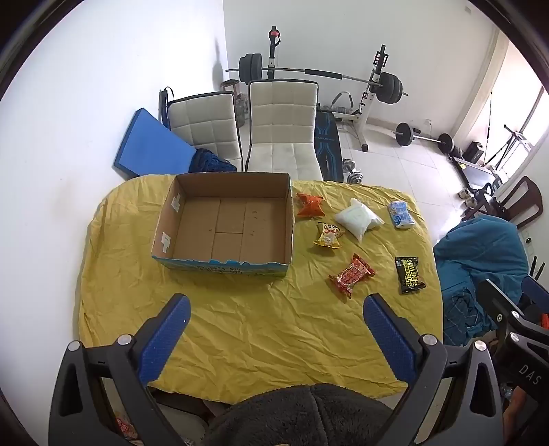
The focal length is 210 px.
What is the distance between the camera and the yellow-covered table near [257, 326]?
~438 mm

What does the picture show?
Two black robot arms with blue gripper tips reach over a yellow-covered table holding an open cardboard box and several small packets, with chairs and weightlifting gear behind.

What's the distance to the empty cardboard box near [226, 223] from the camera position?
~577 mm

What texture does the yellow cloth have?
The yellow cloth looks wrinkled and creased.

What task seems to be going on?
The robot seems to be about to pack the scattered packets into the open box.

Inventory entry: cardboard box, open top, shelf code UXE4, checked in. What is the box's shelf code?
The box's shelf code is UXE4.

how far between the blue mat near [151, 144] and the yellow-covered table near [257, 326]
~824 mm

